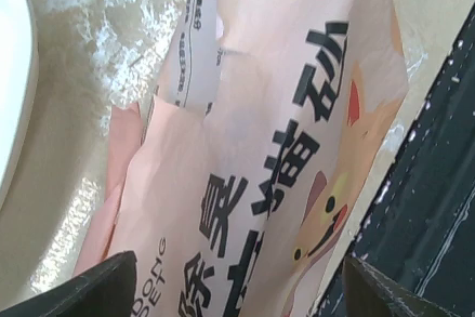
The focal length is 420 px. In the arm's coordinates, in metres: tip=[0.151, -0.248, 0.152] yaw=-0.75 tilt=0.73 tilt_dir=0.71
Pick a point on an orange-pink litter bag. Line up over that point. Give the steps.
Orange-pink litter bag: pixel (282, 87)
Going straight down, the gripper lands at: (239, 262)
Error right in the picture ≈ 0.010 m
Error up in the picture ≈ 0.057 m
Picture right, in the arm's axes = (cos(yaw), sin(yaw)) = (cos(-0.75), sin(-0.75)) = (0.732, -0.682)
Picture up, in the arm's axes = (-sin(yaw), cos(yaw)) = (0.682, 0.732)
Move = error right × picture right + error up × picture up = 0.010 × (0.732, -0.682) + 0.057 × (0.682, 0.732) = (0.046, 0.035) m
New position = tip + move = (0.151, -0.248) + (0.046, 0.035) = (0.197, -0.213) m
Length of the move = √(0.046² + 0.035²) = 0.058 m
Lined up before moving (within 0.02 m)? 0.058 ≥ 0.02, so no
